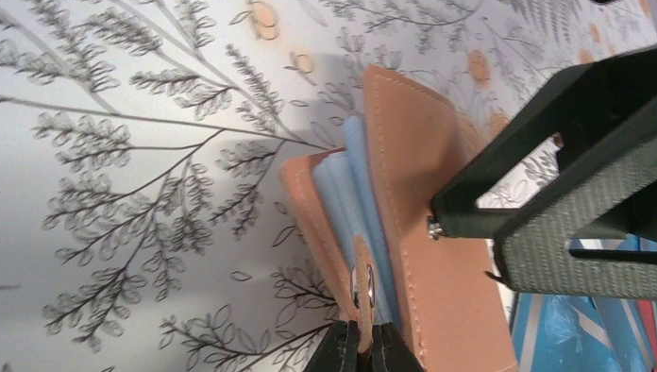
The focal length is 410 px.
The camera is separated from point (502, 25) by 24.3 cm.
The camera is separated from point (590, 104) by 13.6 cm.
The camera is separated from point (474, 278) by 14.2 cm.
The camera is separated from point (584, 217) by 8.6 cm.
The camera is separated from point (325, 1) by 15.8 cm.
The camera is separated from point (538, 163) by 23.1 cm.
